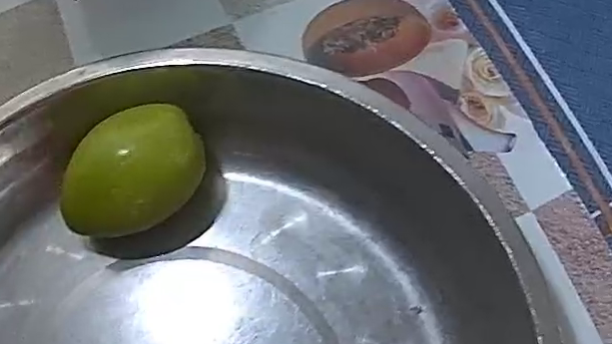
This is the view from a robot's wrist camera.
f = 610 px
The width across the green fruit at pixel (136, 168) works out to fifty-two millimetres.
